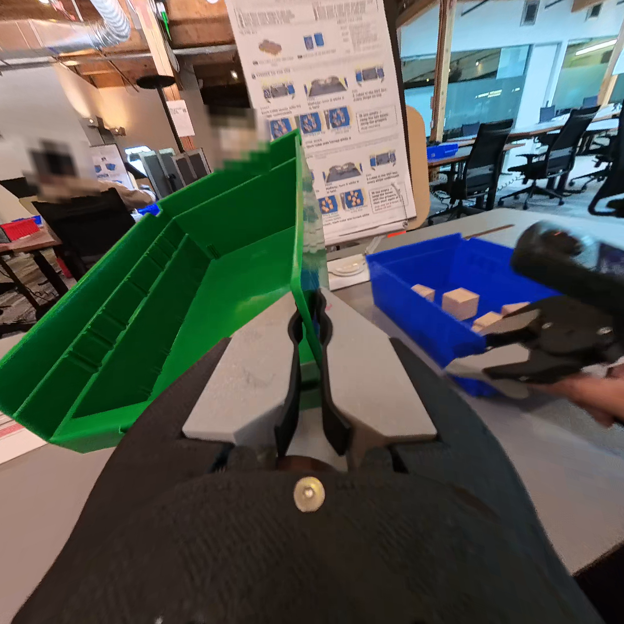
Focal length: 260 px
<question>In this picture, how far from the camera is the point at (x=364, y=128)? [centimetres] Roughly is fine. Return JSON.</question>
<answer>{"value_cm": 51}</answer>
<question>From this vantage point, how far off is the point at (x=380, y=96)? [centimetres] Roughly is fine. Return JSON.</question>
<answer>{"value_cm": 50}</answer>
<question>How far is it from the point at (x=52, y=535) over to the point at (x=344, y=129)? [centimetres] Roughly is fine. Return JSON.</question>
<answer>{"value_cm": 70}</answer>
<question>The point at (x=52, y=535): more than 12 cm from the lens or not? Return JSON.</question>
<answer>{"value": true}</answer>
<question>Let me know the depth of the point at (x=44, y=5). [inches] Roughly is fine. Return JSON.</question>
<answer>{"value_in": 134}</answer>
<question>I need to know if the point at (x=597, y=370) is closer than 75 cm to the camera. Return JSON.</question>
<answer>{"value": true}</answer>
